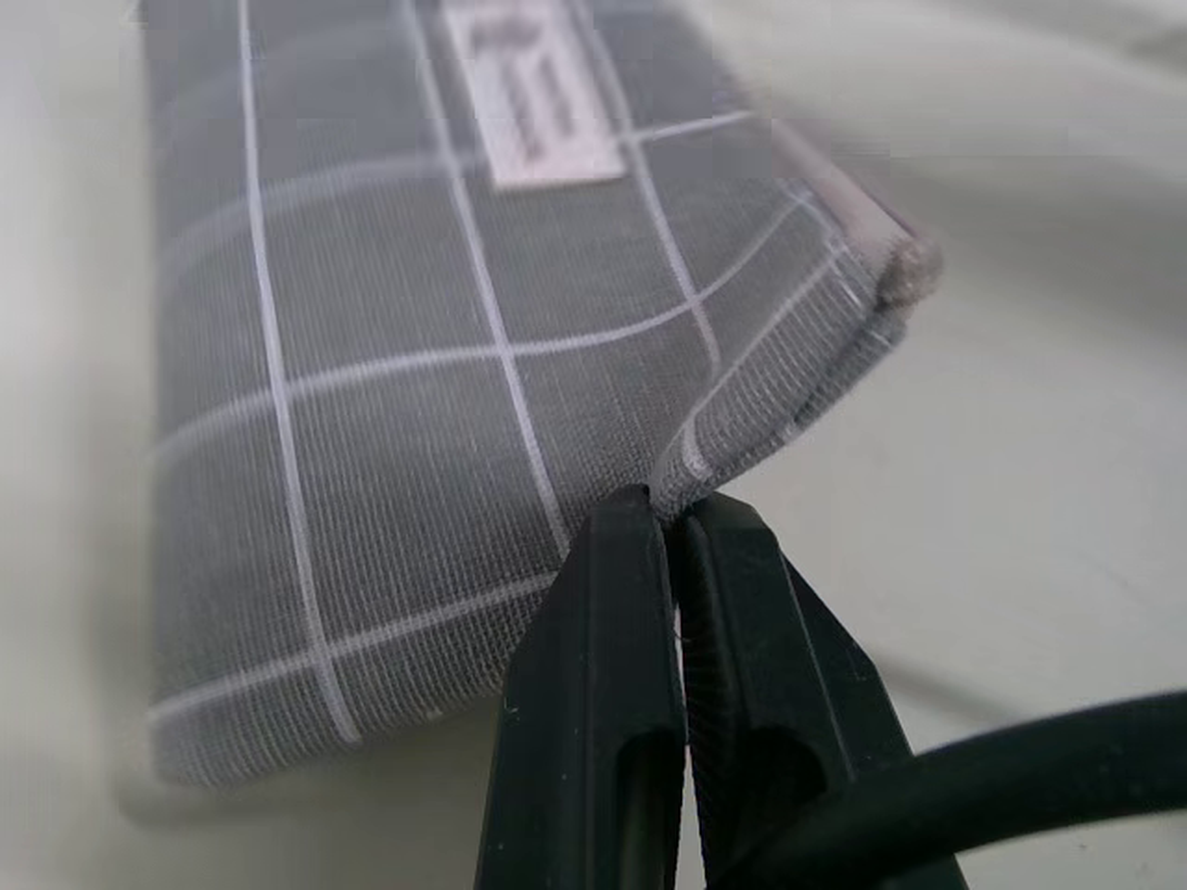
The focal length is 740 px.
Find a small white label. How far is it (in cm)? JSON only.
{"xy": [525, 69], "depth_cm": 14.1}
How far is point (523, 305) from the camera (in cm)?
11.9
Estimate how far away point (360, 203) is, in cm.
12.8
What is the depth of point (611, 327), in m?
0.117
